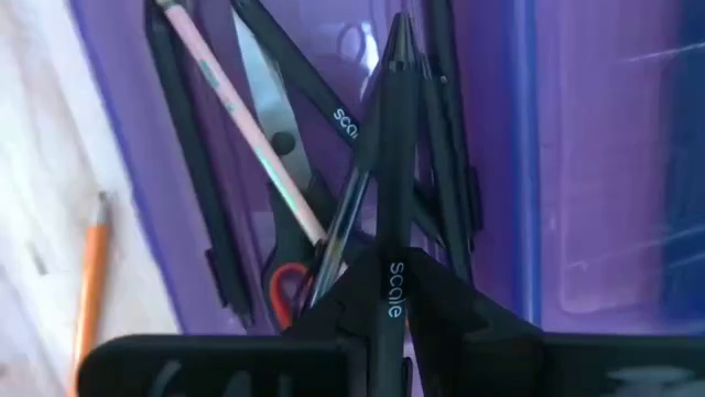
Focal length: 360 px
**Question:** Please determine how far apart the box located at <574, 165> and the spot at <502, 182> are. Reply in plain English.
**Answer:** The distance of the box located at <574, 165> from the spot at <502, 182> is about 1.5 in.

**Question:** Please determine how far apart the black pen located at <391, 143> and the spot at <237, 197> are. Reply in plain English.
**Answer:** The distance of the black pen located at <391, 143> from the spot at <237, 197> is about 3.6 in.

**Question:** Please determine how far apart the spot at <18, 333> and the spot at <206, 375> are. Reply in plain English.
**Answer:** The distance of the spot at <18, 333> from the spot at <206, 375> is about 7.9 in.

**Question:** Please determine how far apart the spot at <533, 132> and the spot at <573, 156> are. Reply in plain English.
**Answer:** The distance of the spot at <533, 132> from the spot at <573, 156> is about 1.8 in.

